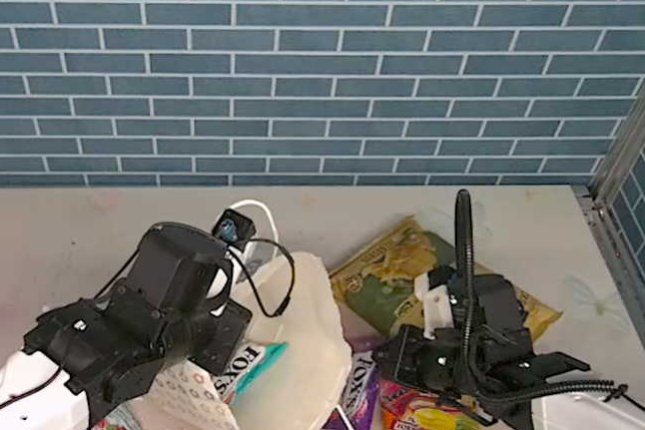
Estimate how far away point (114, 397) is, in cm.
53.7
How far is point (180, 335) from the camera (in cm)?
62.0
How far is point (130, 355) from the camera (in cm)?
53.6
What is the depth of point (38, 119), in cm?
116.6
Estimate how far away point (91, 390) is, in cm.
51.3
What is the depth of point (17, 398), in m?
0.495
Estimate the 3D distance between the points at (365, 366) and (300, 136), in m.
0.438
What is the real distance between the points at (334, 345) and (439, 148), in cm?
50.3
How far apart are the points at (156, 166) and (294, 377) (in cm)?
49.1
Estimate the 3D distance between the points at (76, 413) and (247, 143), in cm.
76.7
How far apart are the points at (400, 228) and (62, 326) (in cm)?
70.0
